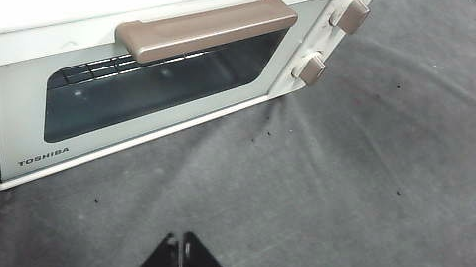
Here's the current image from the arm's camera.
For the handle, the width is 25 mm.
